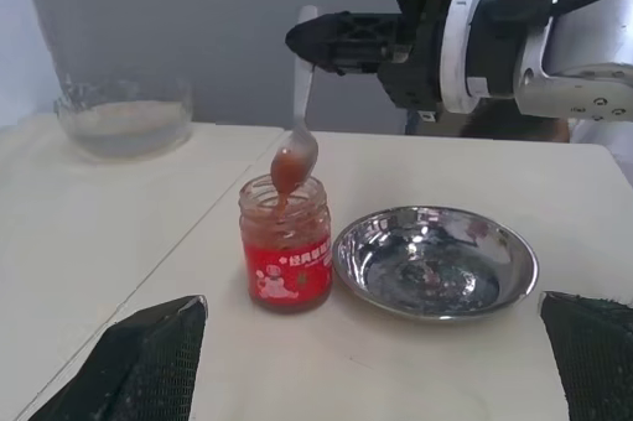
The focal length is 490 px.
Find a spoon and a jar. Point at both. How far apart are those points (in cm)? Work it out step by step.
Spoon: at (294, 161), depth ≈ 27.8 cm
Jar: at (286, 233), depth ≈ 29.3 cm
Offset across the image ≈ 4.0 cm
Depth offset = 29.3 − 27.8 = 1.5 cm
Distance = √(offset across the image² + depth offset²) = √(4.0² + 1.5²) = 4.3 cm
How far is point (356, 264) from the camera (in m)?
0.352
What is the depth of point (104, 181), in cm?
52.3
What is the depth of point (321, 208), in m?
0.304
